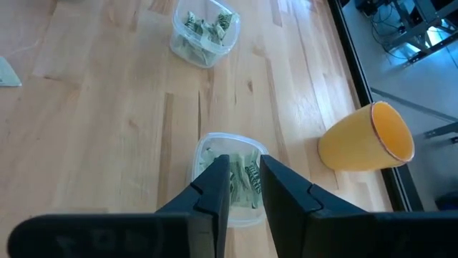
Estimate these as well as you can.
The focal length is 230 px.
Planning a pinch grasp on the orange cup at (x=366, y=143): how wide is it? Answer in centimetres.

7.9 cm.

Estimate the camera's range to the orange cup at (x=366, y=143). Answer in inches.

11.5 in.

